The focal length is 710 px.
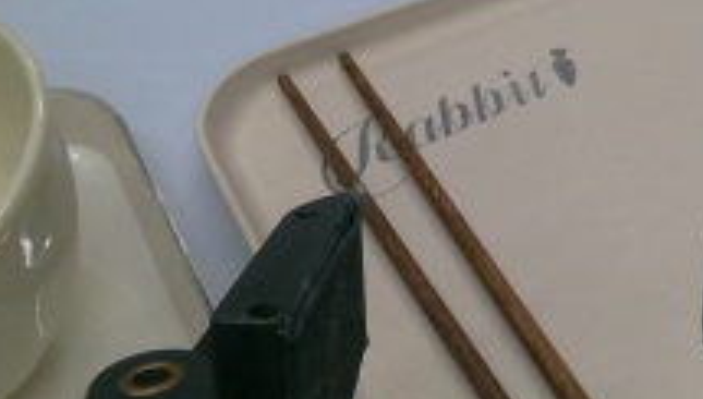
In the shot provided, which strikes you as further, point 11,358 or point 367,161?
point 367,161

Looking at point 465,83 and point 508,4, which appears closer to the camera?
point 465,83

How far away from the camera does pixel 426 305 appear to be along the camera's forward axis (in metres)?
0.189

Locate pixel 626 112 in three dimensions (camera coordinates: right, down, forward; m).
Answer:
(0.093, -0.030, 0.230)

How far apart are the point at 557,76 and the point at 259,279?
18.9 centimetres

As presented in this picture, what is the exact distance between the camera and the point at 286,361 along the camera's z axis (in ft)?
0.240

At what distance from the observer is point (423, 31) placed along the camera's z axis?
0.866ft

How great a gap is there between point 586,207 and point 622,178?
0.018 meters

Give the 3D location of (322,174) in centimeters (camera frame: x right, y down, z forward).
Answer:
(-0.8, -0.8, 22.5)

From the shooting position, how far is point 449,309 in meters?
0.190

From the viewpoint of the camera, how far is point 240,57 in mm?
269

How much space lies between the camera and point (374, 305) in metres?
0.194

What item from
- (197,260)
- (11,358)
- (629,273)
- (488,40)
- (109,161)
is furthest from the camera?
(488,40)

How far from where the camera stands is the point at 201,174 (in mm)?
234

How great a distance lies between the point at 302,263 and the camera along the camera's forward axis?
0.085 m

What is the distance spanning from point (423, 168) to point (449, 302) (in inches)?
1.77

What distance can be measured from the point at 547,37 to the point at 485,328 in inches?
4.90

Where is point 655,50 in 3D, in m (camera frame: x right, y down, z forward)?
(0.112, -0.055, 0.248)

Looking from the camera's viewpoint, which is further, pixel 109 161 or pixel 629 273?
pixel 109 161

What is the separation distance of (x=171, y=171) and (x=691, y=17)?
0.648ft

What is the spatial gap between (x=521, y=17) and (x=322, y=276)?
0.209 m

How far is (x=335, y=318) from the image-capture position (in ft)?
0.289

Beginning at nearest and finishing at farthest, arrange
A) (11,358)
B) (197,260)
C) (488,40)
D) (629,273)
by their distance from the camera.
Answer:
(11,358) → (629,273) → (197,260) → (488,40)
